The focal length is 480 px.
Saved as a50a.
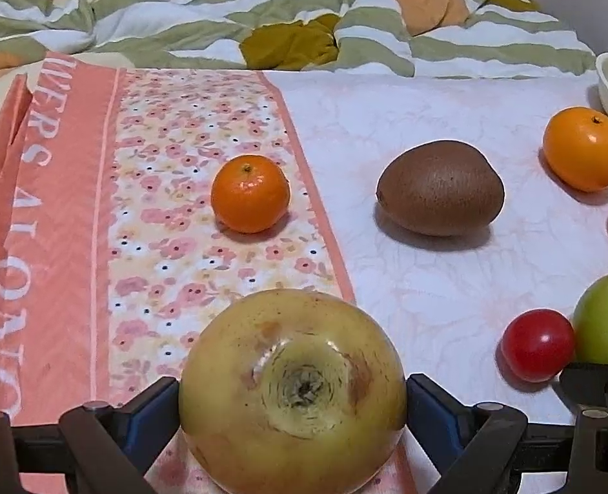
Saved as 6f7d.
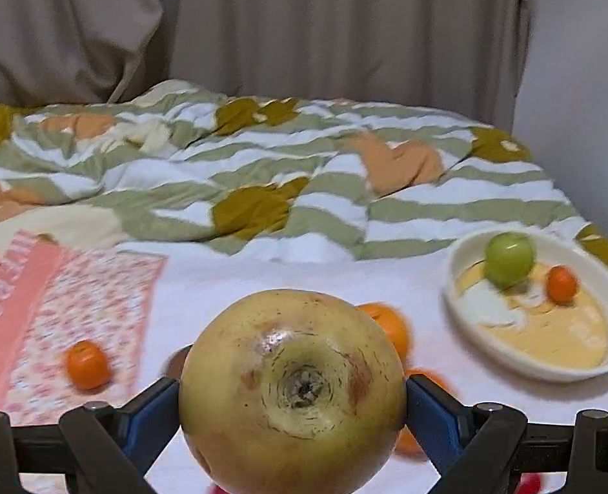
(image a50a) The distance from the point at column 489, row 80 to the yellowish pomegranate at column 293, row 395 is 13.6 inches.
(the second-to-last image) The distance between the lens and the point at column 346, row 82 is 13.2 inches.
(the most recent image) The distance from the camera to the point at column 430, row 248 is 32.2 inches.
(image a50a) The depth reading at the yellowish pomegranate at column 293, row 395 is 4.6 inches.
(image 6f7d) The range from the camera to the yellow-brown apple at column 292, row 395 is 4.6 inches.
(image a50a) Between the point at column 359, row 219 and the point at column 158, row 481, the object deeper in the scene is the point at column 359, row 219.
